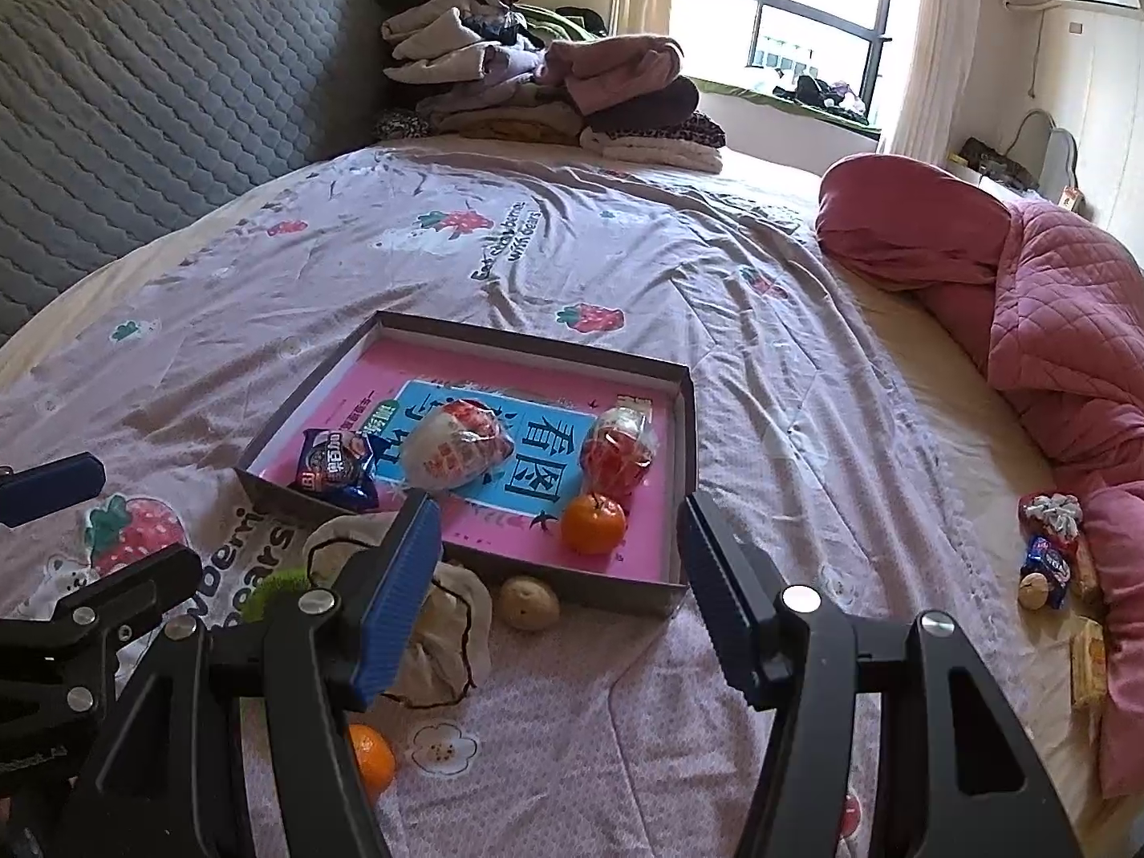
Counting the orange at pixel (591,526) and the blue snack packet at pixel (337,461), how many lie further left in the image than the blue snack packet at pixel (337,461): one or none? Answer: none
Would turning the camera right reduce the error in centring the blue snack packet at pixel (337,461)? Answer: no
